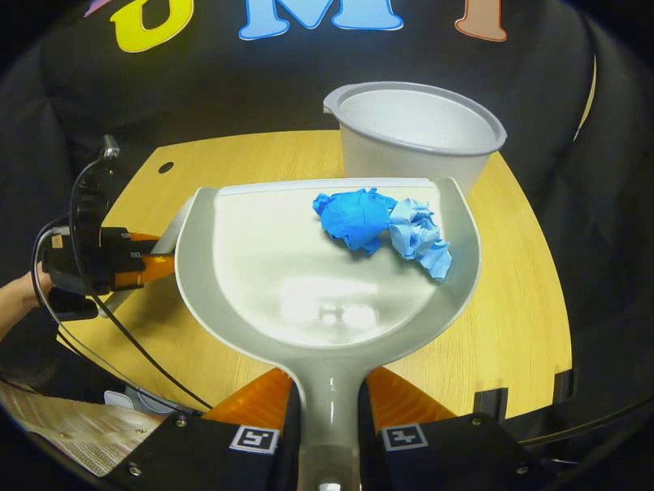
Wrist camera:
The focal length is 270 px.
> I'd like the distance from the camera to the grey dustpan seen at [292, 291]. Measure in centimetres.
Around 17 centimetres
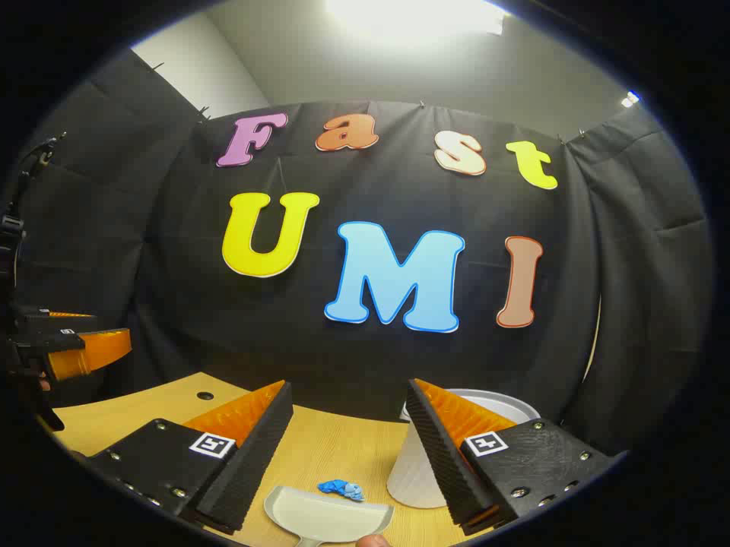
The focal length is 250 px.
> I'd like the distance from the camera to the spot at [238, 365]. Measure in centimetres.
Around 58 centimetres
